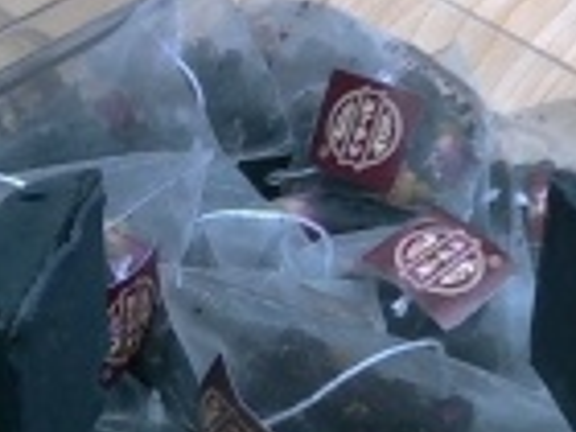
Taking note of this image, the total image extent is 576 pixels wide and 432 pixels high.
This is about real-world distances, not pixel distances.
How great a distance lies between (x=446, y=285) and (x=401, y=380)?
0.108 ft

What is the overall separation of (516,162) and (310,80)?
0.048 m

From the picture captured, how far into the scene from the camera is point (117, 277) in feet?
0.443

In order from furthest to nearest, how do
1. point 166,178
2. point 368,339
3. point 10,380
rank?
point 166,178 → point 368,339 → point 10,380

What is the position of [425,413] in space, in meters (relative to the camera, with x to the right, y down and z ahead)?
(0.019, 0.027, 0.124)

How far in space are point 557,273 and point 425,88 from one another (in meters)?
0.088

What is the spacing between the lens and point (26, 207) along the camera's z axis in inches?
3.56

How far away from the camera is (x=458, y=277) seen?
15.1cm

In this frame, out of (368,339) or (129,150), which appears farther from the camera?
(129,150)

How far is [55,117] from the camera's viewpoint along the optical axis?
158mm

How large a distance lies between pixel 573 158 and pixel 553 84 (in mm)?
17

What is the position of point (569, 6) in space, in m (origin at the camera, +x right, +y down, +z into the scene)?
(0.128, -0.096, 0.410)

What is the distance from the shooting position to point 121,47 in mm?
167

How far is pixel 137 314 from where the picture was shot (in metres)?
0.143

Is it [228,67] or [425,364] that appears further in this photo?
[228,67]

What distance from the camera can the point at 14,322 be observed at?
0.070 metres

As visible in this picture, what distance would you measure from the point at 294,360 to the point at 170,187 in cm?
4.1

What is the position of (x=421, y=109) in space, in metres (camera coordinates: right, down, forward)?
(0.026, -0.021, 0.178)

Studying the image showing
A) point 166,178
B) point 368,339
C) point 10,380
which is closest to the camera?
point 10,380

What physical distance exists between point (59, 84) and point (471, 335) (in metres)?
0.085

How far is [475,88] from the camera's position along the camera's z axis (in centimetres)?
19.8

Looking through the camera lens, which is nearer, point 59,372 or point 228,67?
point 59,372

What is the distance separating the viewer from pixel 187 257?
15.0 cm
